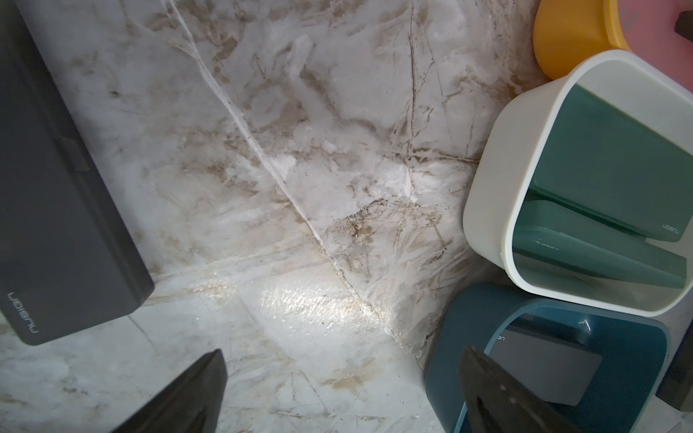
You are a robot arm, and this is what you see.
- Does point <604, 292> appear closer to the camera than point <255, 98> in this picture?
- no
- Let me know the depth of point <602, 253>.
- 18.6 cm
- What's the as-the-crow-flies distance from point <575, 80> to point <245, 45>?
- 21.7 cm
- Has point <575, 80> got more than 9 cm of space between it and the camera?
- yes
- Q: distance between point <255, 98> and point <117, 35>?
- 8.4 cm
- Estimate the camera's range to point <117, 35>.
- 15.1 cm
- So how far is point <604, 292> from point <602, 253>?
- 10.3 cm
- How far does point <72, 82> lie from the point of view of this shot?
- 15.0 cm
